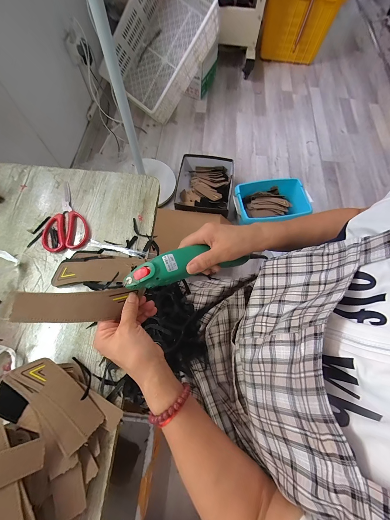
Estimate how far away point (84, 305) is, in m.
0.28
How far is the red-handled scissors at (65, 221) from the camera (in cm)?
50.2
